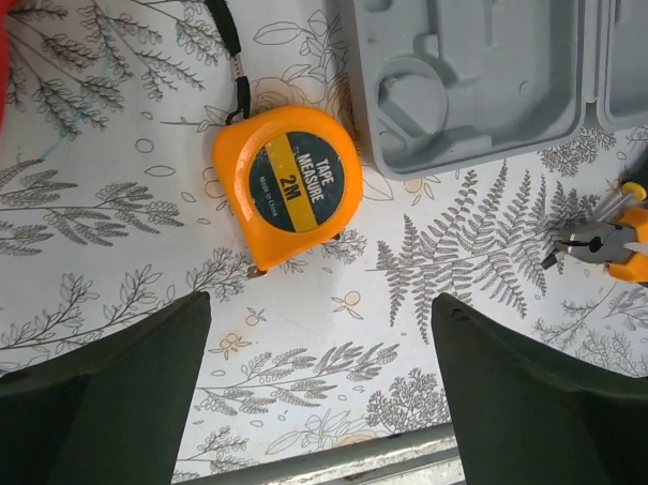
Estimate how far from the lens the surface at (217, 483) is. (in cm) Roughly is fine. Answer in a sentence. The surface at (217, 483) lies at roughly 21 centimetres from the camera.
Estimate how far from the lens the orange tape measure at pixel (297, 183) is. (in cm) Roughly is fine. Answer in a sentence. The orange tape measure at pixel (297, 183) lies at roughly 17 centimetres from the camera.
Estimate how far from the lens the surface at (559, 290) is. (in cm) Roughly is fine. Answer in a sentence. The surface at (559, 290) lies at roughly 27 centimetres from the camera.
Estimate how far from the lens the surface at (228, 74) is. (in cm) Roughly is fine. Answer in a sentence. The surface at (228, 74) lies at roughly 17 centimetres from the camera.
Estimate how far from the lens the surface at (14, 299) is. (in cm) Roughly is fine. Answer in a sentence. The surface at (14, 299) lies at roughly 16 centimetres from the camera.
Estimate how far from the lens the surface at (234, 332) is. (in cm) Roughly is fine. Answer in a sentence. The surface at (234, 332) lies at roughly 20 centimetres from the camera.
